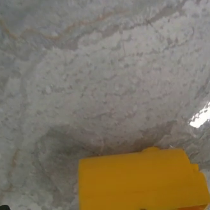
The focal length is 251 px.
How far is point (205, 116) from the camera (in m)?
0.121
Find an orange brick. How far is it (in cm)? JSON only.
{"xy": [142, 192], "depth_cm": 9.2}
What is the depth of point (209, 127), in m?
0.123
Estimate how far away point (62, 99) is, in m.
0.113
